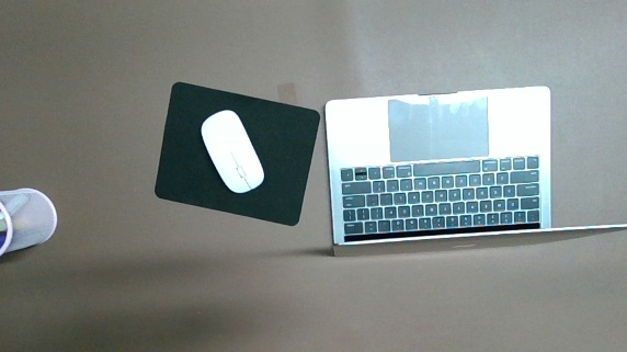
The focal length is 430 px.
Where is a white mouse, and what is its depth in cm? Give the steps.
Location: (232, 155)
Endpoints: (214, 114), (249, 190)
Apparent size = √((249 - 214)² + (190 - 114)²) = 84 px
True size ≈ 11.1 cm
Distance from the camera = focal length · true size / apparent size = 430 · 11.1 / 84 = 56.8 cm
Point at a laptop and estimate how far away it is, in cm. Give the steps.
Location: (440, 171)
Endpoints: (483, 89), (493, 246)
Apparent size = √((493 - 483)² + (246 - 89)²) = 157 px
True size ≈ 21.4 cm
Distance from the camera = focal length · true size / apparent size = 430 · 21.4 / 157 = 58.6 cm
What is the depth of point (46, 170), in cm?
59.5
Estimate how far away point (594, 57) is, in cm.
56.5
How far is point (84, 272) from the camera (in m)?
0.61
